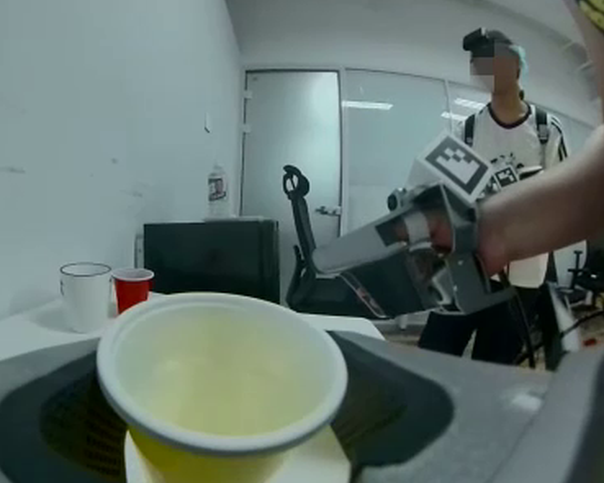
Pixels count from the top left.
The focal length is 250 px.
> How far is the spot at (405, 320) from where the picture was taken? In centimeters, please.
The spot at (405, 320) sits about 237.7 centimeters away.
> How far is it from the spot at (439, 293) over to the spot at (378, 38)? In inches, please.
Roughly 112.7 inches.
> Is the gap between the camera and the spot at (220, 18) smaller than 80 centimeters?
Nope.
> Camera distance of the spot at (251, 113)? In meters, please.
Roughly 2.052 meters.
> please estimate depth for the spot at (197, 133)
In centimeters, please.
It's about 103.5 centimeters away.
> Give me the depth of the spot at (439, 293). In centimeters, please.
21.8 centimeters or so.
